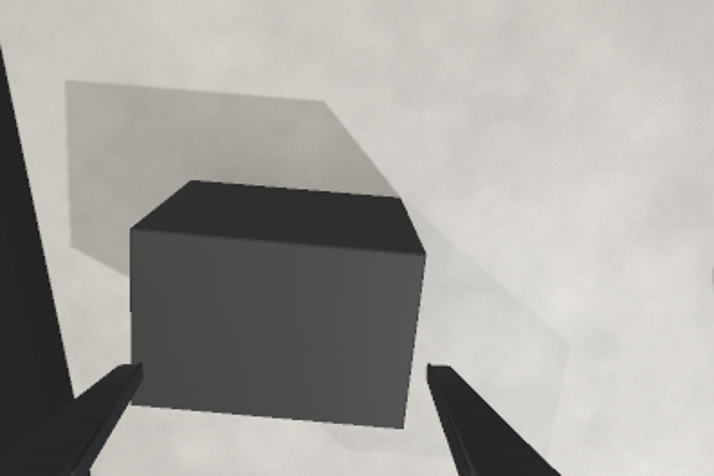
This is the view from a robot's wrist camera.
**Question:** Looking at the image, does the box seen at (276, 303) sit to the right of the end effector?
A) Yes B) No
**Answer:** B)

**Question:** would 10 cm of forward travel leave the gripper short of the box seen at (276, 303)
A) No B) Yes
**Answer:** A)

